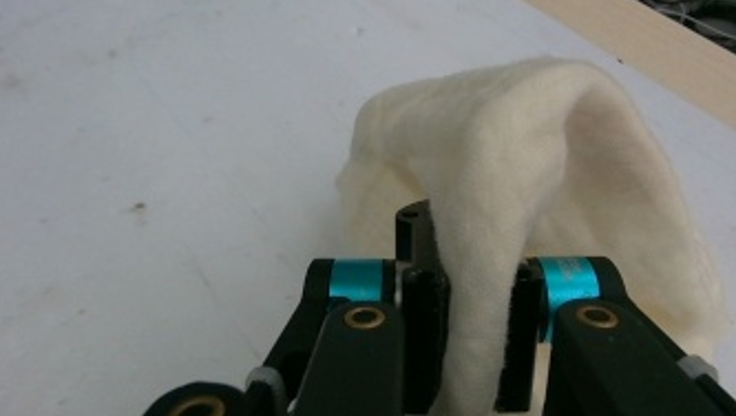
Q1. what depth is point [100, 74] at
[A] 28.4 centimeters [B] 49.7 centimeters [C] 16.2 centimeters [D] 87.2 centimeters
A1. A

Q2. Which is the more faraway one, point [668, 284] or point [337, 133]?
[A] point [337, 133] [B] point [668, 284]
A2. A

Q3. How much extra distance from the camera does point [222, 158] have compared with point [496, 310]?
[A] 11.1 centimeters [B] 16.1 centimeters
A3. B

